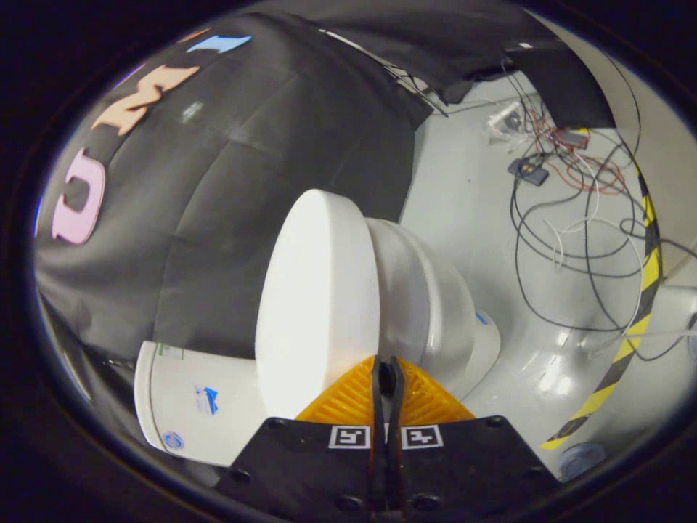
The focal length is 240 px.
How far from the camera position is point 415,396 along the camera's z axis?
0.09m

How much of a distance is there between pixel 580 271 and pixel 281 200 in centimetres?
75.9

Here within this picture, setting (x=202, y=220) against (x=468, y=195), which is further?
(x=468, y=195)

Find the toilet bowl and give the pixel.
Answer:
(441, 305)

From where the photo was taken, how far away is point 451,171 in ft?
2.40

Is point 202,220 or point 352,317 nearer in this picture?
point 352,317

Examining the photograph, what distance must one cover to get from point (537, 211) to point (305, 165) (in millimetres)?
642

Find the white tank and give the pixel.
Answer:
(194, 399)

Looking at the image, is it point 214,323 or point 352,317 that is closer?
point 352,317

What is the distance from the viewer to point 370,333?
135 millimetres

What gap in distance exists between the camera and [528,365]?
0.33m

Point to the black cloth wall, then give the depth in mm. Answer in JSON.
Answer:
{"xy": [209, 218], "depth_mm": 547}

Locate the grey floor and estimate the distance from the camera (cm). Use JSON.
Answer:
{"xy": [456, 189], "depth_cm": 68.4}

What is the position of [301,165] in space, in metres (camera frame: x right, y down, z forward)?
(-0.147, -0.320, 0.637)

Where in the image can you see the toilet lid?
(318, 305)

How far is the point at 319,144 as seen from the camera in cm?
64.4

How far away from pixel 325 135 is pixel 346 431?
78.4cm

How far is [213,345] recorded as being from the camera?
0.60 meters

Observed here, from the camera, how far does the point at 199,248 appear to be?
0.55 m

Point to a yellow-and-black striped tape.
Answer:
[634,327]

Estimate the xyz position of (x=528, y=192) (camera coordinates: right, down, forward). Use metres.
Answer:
(0.450, -0.215, 0.457)

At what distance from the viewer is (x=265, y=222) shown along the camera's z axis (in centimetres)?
63.1

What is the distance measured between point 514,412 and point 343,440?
49.1cm
